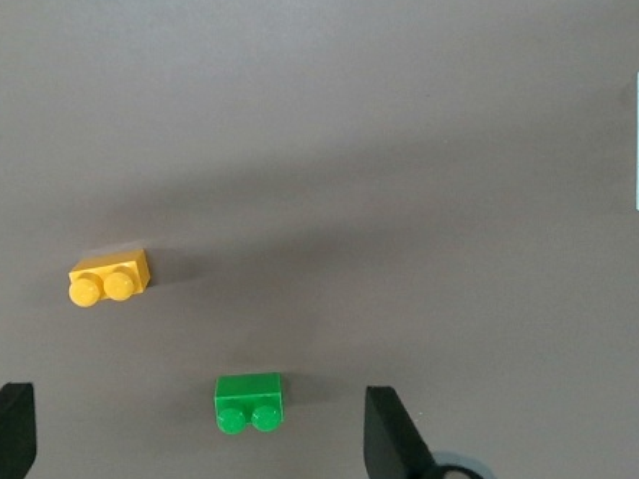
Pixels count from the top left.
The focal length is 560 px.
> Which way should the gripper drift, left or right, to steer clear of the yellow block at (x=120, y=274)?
Right.
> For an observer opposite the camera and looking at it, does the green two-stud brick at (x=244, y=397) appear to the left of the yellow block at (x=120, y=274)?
Yes.
